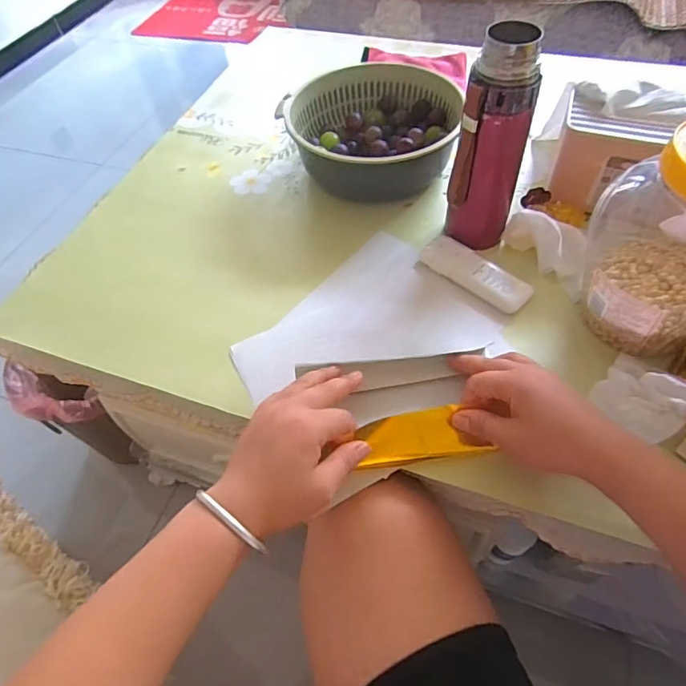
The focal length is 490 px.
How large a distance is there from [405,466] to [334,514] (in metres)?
0.07

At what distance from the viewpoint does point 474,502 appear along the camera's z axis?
17.35 inches

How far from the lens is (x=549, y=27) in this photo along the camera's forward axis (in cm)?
112.8

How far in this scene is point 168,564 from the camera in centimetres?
29.7

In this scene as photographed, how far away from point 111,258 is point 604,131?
559 millimetres

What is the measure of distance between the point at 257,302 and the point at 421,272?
187mm

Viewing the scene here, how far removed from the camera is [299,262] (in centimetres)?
58.4

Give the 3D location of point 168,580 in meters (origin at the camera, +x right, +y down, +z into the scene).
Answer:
(-0.106, 0.144, 0.296)

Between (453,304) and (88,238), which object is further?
(88,238)

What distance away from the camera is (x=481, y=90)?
42.5 cm

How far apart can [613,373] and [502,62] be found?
289 millimetres

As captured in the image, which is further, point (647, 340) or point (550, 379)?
point (647, 340)

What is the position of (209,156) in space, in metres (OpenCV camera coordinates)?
(-0.194, -0.271, 0.710)

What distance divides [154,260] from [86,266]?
0.08 metres

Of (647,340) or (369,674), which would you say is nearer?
(369,674)

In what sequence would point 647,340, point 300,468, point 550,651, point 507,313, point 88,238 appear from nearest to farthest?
1. point 300,468
2. point 647,340
3. point 507,313
4. point 88,238
5. point 550,651

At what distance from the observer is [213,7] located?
92.70 inches

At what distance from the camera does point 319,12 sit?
1276 mm

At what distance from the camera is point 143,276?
1.842ft

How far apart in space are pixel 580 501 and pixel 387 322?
24.0 centimetres

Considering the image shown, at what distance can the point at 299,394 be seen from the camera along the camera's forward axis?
15.07 inches

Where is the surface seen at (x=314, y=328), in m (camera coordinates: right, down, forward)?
(-0.029, -0.015, 0.506)

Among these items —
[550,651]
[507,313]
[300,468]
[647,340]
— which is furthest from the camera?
[550,651]
